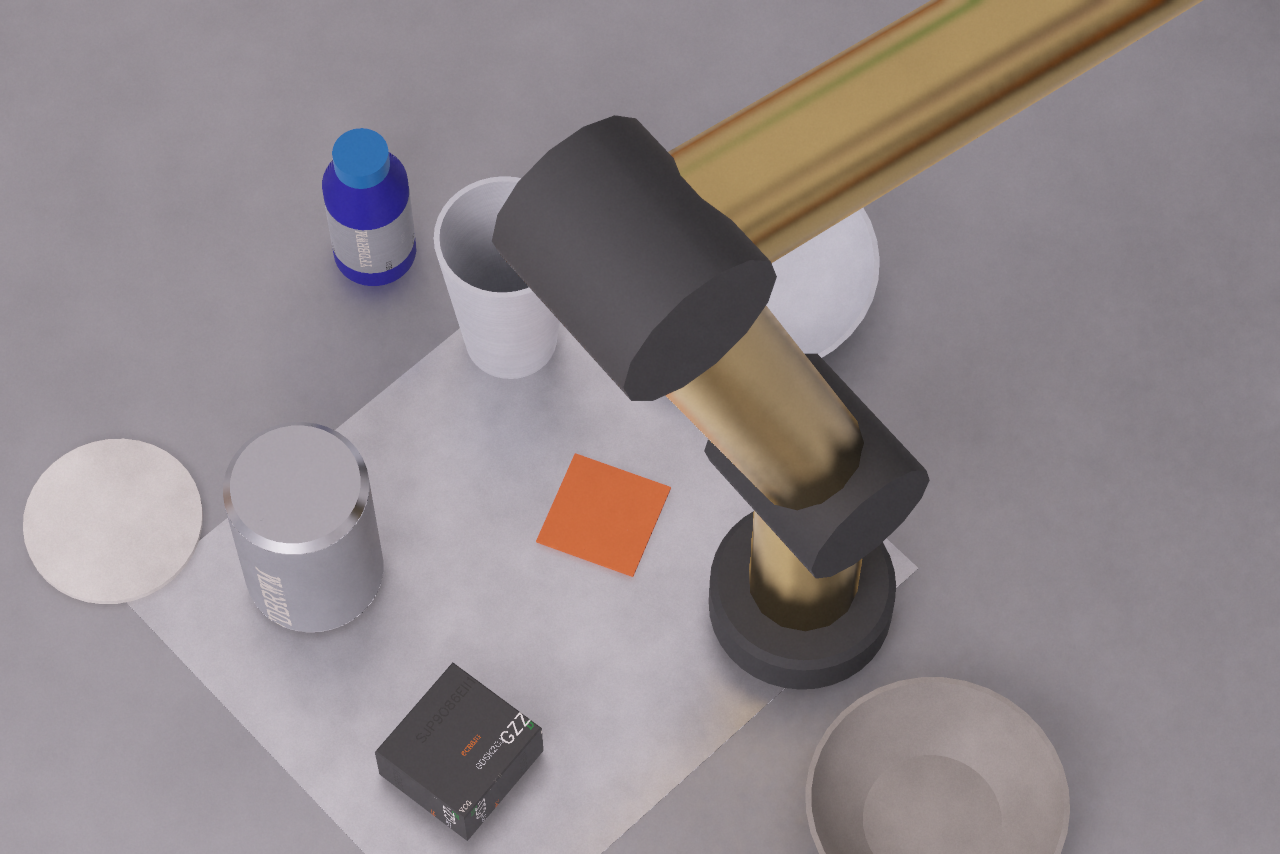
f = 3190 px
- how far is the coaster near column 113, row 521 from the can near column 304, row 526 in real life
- 16 centimeters
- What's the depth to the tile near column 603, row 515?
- 172 centimeters
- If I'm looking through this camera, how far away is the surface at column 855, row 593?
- 166 centimeters
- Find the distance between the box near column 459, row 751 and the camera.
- 163 centimeters
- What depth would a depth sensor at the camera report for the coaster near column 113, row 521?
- 172 centimeters
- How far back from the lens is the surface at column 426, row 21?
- 187 centimeters
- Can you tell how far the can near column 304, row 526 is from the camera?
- 160 centimeters
